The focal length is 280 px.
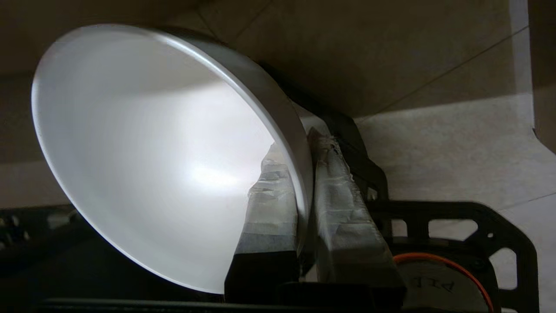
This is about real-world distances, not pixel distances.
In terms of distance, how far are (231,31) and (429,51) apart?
43.3 centimetres

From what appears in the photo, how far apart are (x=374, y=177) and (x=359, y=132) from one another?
0.179 metres

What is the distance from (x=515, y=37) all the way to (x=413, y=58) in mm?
164

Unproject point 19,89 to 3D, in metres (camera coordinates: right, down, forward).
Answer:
(-0.797, -0.207, 0.838)

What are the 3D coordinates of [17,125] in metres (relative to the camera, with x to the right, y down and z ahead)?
(-0.798, -0.098, 0.833)

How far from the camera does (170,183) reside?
199 millimetres

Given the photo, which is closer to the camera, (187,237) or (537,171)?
(187,237)

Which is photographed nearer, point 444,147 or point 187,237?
point 187,237

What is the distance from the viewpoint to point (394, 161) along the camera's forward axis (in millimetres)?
656

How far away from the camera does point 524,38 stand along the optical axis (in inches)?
19.03

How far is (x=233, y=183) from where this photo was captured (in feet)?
0.662

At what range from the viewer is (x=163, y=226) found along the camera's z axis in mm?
194

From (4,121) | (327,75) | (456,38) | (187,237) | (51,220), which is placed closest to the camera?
(187,237)

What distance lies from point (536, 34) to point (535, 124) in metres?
0.157

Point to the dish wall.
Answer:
(143,148)

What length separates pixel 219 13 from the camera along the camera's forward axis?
0.642 metres

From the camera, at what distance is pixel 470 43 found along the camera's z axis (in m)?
0.514

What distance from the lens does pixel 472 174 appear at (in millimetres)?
607
